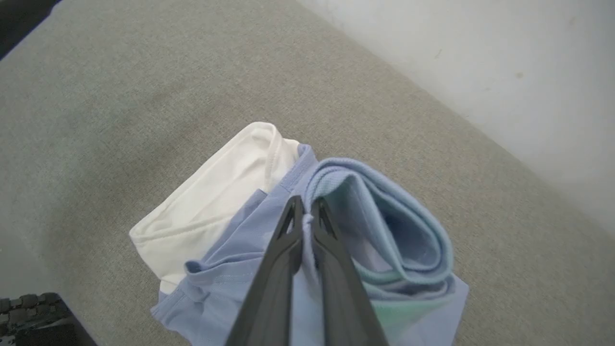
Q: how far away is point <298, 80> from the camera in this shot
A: 31.8 cm
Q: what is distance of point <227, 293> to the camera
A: 18.7 cm
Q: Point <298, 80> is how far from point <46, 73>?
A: 31.4 cm
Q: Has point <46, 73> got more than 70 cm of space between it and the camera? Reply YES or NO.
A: NO
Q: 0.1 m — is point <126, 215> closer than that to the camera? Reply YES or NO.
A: NO
